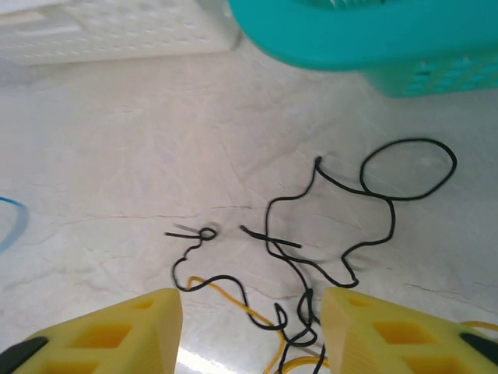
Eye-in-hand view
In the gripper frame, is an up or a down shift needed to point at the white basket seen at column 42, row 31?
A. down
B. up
B. up
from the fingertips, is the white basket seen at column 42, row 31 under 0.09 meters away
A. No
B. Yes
A. No
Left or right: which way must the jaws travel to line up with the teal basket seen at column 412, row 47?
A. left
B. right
B. right
